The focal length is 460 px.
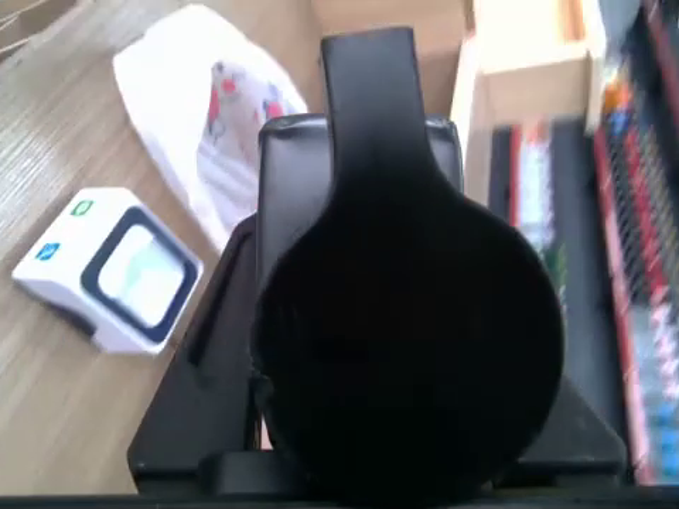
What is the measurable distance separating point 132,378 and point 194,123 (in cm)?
23.8

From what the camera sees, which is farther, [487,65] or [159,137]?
[487,65]

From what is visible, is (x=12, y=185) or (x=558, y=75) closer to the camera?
(x=12, y=185)

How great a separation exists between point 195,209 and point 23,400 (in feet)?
0.698

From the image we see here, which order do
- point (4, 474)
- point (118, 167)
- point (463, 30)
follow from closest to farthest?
point (4, 474) < point (118, 167) < point (463, 30)

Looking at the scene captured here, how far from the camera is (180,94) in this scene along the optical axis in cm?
37.2

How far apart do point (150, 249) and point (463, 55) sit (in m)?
0.588

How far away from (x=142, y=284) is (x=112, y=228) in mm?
50

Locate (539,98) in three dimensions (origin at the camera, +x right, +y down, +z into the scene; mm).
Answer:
(343, -270, 827)

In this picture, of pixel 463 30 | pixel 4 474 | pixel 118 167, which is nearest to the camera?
pixel 4 474

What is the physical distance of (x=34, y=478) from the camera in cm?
32.5

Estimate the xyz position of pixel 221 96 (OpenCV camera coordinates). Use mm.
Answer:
(-138, -184, 528)

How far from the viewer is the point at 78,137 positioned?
0.358 meters

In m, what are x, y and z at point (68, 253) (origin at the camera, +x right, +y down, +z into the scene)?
(-0.186, 0.000, 0.303)

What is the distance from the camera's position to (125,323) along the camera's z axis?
0.339 meters

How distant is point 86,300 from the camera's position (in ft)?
1.032

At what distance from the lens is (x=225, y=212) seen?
52.6cm

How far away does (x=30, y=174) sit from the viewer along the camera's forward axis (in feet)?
1.051

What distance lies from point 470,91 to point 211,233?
1.358 feet

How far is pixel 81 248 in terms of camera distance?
0.305 meters

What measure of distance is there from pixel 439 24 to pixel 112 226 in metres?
0.649

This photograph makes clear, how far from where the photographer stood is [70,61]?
350 mm

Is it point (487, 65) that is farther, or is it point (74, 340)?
point (487, 65)
